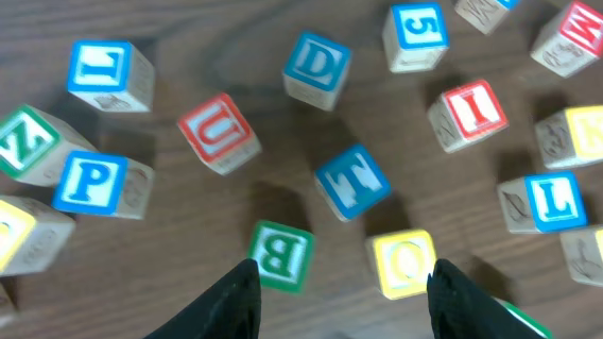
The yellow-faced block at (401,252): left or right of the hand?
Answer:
right
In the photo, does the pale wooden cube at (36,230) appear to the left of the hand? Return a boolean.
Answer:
true
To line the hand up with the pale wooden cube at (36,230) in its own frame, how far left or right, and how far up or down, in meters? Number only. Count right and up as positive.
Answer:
(-0.147, -0.032)
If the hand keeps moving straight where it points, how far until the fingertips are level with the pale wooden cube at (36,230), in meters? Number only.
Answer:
0.062
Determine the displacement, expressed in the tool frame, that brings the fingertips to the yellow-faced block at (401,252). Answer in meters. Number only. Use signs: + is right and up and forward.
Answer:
(0.030, -0.045, 0.062)
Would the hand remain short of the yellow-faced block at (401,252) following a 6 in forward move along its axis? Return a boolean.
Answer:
false
